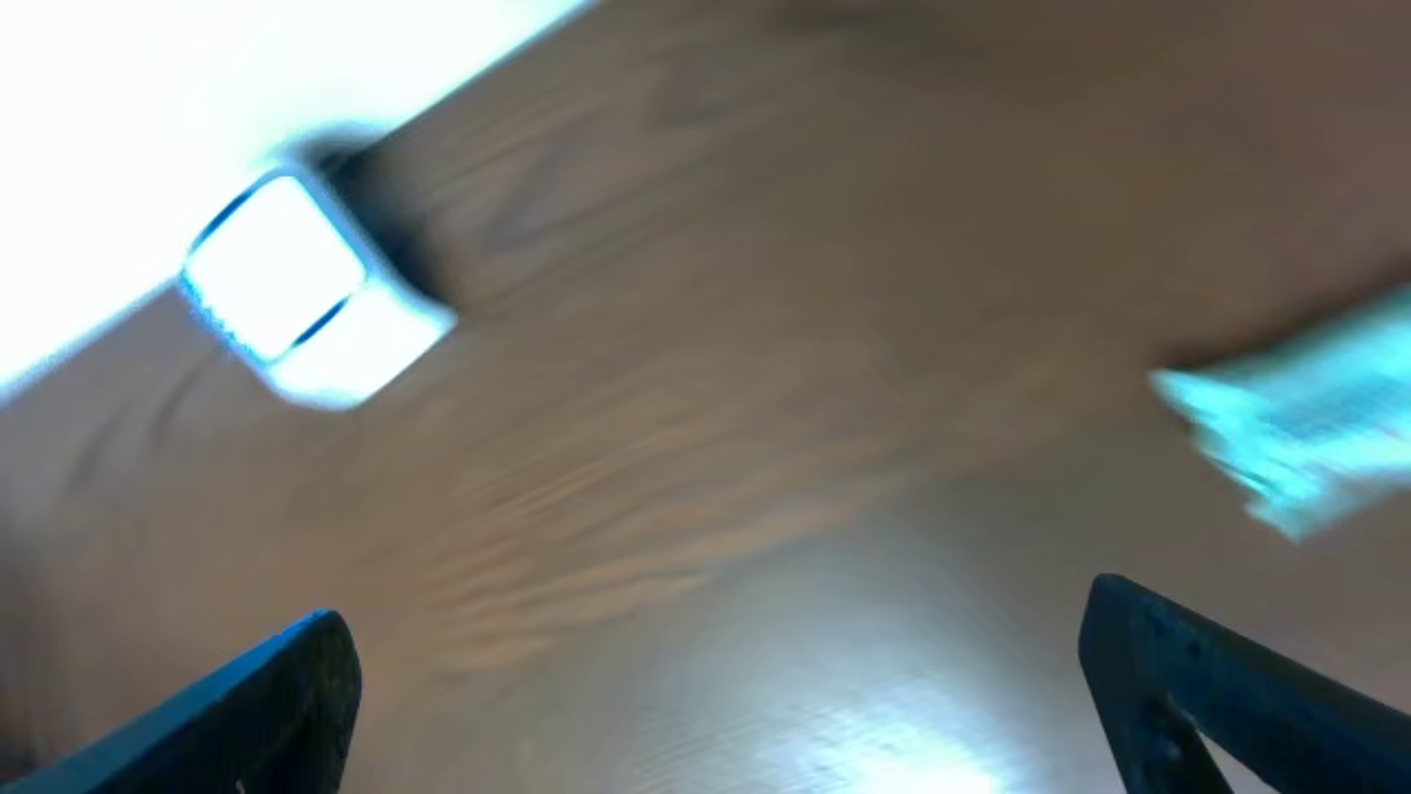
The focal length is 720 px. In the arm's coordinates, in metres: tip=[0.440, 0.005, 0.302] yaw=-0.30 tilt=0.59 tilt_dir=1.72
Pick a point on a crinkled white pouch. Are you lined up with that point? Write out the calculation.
Crinkled white pouch: pixel (1295, 411)
Going straight down, the gripper lands at: (858, 510)
Gap right in the picture ≈ 0.201 m
Gap up in the picture ≈ 0.051 m
Picture right, in the arm's axes = (cos(yaw), sin(yaw)) = (cos(-0.30), sin(-0.30)) = (0.955, -0.296)
Picture up, in the arm's axes = (-sin(yaw), cos(yaw)) = (0.296, 0.955)
Move = gap right × picture right + gap up × picture up = 0.201 × (0.955, -0.296) + 0.051 × (0.296, 0.955) = (0.207, -0.011) m
New position = tip + move = (0.440, 0.005) + (0.207, -0.011) = (0.647, -0.006) m
Length of the move = √(0.207² + (-0.011)²) = 0.207 m
Lined up (within 0.02 m)? 0.207 ≥ 0.02, so no
